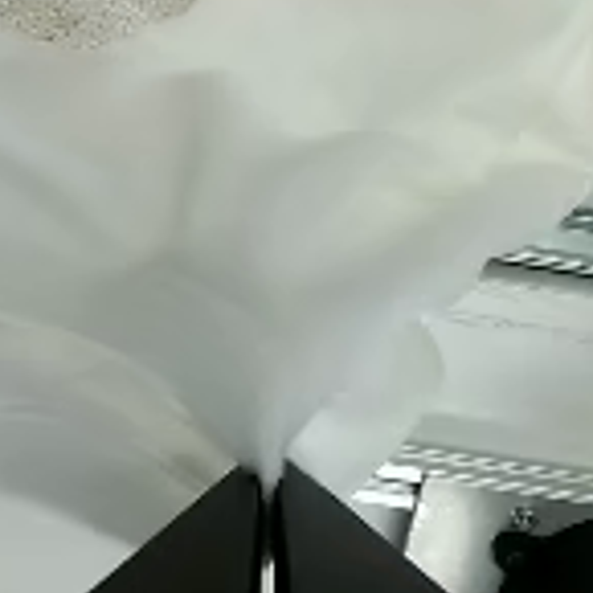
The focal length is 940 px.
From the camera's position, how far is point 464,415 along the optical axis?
369 millimetres

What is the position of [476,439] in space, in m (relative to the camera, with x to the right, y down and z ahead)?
(0.072, 0.057, 0.373)

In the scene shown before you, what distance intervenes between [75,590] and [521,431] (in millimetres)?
208

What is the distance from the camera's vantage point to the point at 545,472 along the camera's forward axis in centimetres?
37.6

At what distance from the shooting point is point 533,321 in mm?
354

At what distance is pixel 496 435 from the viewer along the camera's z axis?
1.220 ft

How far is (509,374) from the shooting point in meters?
0.362

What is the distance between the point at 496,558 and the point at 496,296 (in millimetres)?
115

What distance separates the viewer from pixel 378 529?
38.9 cm

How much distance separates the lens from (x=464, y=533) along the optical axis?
1.271ft

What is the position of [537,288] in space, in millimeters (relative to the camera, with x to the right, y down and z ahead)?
(88, -3, 348)

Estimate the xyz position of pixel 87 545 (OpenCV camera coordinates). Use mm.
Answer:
(-91, 109, 400)

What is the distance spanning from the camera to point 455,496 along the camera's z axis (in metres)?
0.381

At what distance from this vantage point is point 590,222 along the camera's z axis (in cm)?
33.8
